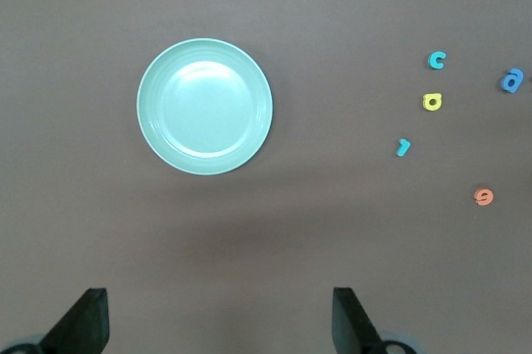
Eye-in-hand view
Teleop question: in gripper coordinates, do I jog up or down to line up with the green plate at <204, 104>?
up

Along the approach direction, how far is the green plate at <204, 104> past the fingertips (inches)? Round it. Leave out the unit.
16

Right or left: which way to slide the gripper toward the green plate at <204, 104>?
left

